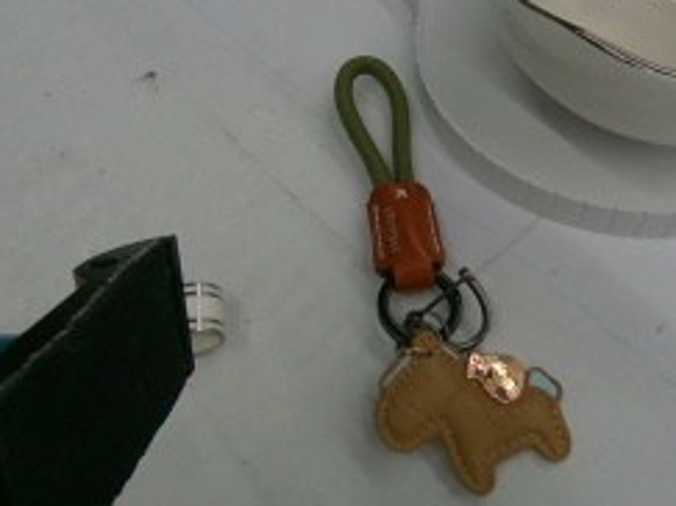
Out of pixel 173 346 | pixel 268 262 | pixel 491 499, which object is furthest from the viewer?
pixel 268 262

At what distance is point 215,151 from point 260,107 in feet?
0.090

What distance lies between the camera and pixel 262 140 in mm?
243

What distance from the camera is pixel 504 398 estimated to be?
17.3 cm

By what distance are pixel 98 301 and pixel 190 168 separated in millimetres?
173

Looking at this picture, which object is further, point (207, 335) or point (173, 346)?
point (207, 335)

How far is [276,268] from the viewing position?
21.4cm

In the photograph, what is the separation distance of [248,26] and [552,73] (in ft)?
0.502

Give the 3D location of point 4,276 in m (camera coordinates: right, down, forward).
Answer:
(-0.116, 0.008, 0.227)

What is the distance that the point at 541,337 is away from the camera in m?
0.189

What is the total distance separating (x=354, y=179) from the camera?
0.229 metres

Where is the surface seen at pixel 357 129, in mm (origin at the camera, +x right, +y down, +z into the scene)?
(8, -47, 227)

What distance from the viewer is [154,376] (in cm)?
8.5

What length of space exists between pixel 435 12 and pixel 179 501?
206 millimetres

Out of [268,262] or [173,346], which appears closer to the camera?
[173,346]

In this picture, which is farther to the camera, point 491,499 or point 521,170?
point 521,170

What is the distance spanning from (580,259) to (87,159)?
0.629 feet

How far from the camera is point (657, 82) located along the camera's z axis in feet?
0.495

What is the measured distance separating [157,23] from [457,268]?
186 mm

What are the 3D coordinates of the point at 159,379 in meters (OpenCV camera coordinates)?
(-0.024, 0.017, 0.087)

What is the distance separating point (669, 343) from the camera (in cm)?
18.2

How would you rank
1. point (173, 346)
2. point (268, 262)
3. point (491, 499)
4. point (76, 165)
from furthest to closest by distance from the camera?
point (76, 165), point (268, 262), point (491, 499), point (173, 346)

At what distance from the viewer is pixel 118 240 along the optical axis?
0.228 metres
